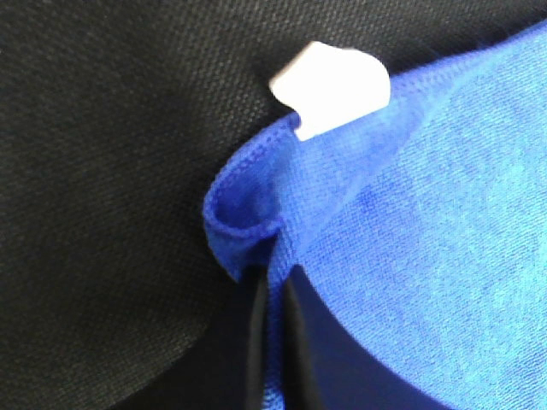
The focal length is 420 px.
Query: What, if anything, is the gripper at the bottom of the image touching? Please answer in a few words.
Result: A blue cloth
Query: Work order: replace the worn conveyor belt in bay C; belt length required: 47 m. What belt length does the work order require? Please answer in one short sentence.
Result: The work order requires a belt length of 47 m.
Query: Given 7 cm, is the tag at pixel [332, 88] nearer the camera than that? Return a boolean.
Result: False
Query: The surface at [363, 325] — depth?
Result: 14.0 cm.
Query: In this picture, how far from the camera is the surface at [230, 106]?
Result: 11.5 cm.
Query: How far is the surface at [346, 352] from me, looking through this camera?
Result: 7.6 cm.
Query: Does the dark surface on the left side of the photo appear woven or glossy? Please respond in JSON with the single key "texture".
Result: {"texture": "woven"}
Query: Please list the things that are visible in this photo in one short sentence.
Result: The photo shows a blue cloth, a small white tag, a black woven surface and dark, blurry gripper tips.
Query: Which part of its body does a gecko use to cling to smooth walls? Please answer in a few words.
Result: Its toe pads
